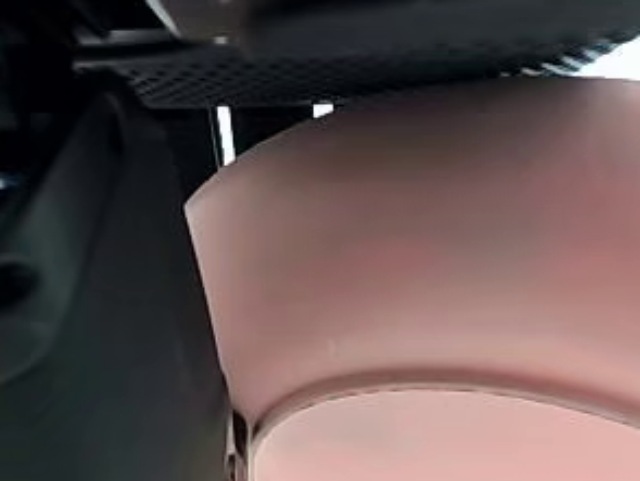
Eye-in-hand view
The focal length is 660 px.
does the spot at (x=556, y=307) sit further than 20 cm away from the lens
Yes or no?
No

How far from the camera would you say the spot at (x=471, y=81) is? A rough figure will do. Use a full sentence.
The camera sees the spot at (x=471, y=81) at a depth of 9 cm.

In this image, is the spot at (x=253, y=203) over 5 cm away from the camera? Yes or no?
Yes

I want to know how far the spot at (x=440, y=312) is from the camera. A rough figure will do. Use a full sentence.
By my estimate, the spot at (x=440, y=312) is 8 cm from the camera.

